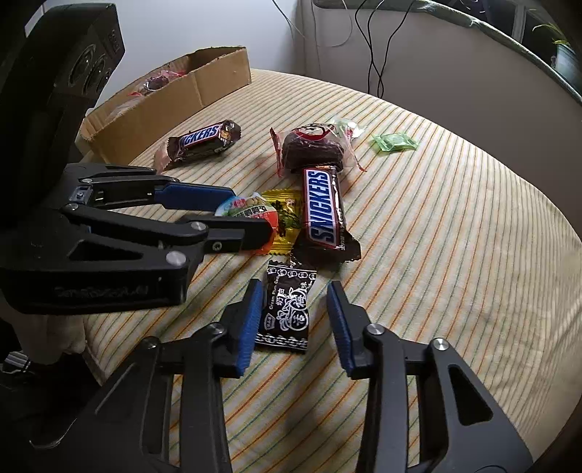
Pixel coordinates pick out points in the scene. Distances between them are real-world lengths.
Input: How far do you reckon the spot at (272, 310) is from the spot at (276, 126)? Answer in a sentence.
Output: The actual distance between the spot at (272, 310) and the spot at (276, 126) is close to 0.183 m.
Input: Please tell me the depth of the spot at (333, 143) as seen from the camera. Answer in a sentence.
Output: In this image, the depth of the spot at (333, 143) is roughly 0.156 m.
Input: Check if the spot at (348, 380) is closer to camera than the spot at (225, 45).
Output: Yes
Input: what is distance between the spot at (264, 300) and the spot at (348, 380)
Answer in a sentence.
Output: The direct distance between the spot at (264, 300) and the spot at (348, 380) works out to 0.064 m.
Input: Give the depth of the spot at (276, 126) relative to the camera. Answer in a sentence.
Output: The spot at (276, 126) lies at roughly 0.217 m from the camera.
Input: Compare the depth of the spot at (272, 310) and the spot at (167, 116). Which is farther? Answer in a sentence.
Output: Of the spot at (272, 310) and the spot at (167, 116), the one with the larger depth is the spot at (167, 116).
